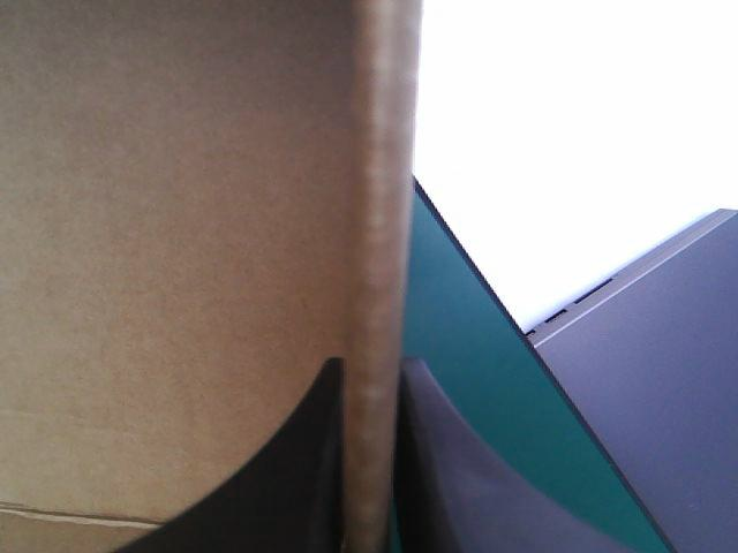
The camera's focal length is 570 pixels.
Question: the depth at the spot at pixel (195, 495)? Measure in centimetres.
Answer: Looks like 17.7 cm.

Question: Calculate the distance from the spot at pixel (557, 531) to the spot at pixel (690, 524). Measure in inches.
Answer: I'd say 10.0 in.

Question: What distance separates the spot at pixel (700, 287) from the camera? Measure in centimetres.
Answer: The depth is 24.5 cm.

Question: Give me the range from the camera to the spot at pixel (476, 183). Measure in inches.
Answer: It's 9.2 in away.

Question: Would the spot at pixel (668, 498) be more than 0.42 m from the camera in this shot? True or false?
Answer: false

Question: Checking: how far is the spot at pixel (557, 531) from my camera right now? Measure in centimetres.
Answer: About 6.4 cm from the camera.

